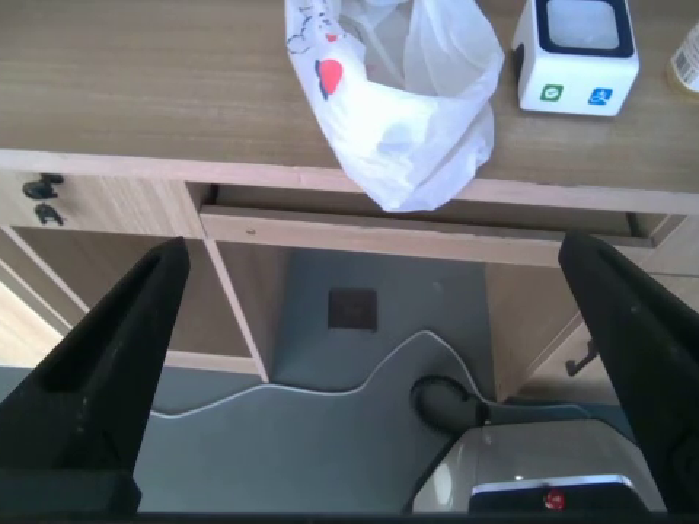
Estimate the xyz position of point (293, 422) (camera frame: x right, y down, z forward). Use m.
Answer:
(-0.122, 0.351, 1.025)

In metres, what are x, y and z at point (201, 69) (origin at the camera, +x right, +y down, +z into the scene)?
(-0.164, -0.214, 0.524)

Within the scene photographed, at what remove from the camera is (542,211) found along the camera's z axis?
552 millimetres

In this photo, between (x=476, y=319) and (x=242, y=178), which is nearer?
(x=242, y=178)

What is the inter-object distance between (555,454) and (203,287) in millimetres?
771

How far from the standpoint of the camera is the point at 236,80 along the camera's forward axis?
1.696ft

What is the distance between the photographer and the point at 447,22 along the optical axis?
1.699 ft

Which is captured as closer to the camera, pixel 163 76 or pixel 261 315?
pixel 163 76

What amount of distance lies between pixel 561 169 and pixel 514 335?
0.575m

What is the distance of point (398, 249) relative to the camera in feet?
1.918

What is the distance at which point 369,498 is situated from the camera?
950 mm

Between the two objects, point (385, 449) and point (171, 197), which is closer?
point (171, 197)

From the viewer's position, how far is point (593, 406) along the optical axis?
1042mm

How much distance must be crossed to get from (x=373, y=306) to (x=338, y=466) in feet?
1.248

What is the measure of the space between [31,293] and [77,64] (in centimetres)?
40.8

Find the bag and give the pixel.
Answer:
(393, 88)

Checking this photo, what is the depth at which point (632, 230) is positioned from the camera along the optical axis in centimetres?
56.2

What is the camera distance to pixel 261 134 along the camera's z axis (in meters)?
0.474
